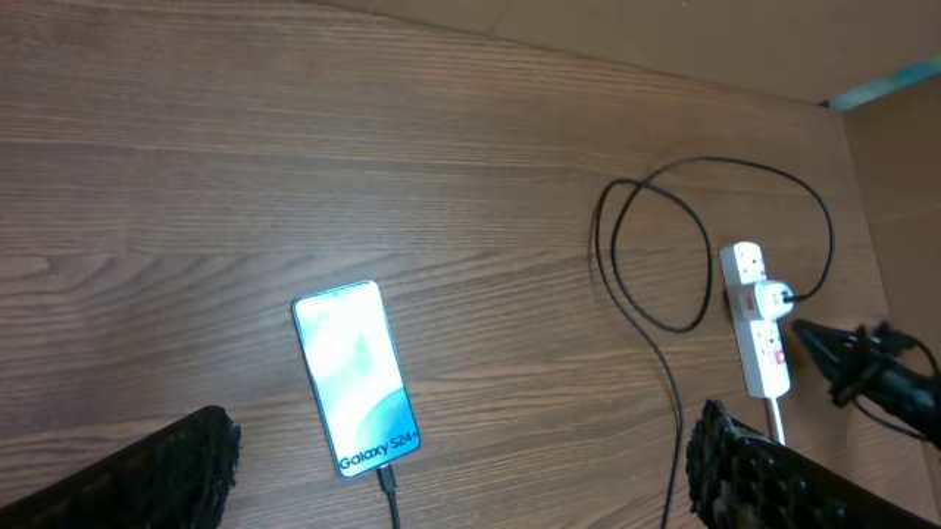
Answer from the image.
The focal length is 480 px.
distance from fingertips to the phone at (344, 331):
342 mm
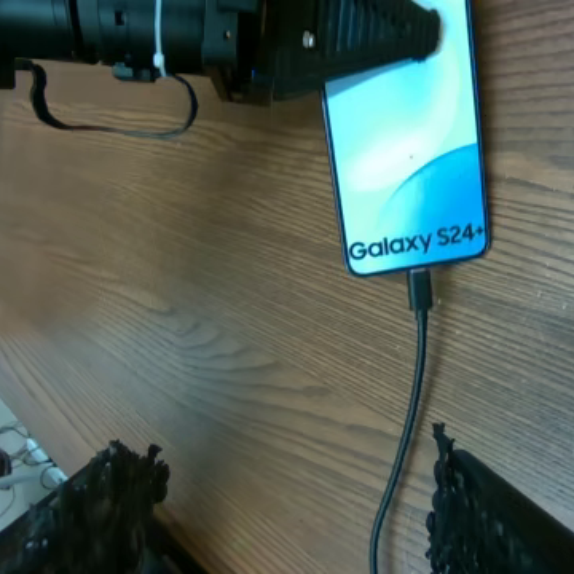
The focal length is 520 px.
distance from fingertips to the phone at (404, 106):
200 mm
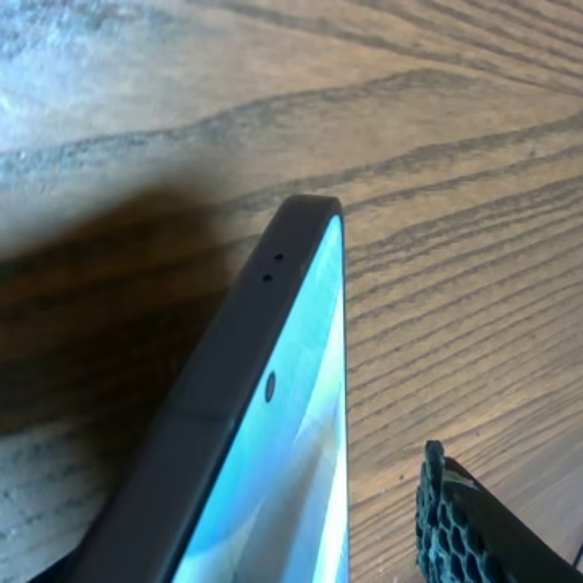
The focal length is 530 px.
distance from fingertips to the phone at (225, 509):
41 mm
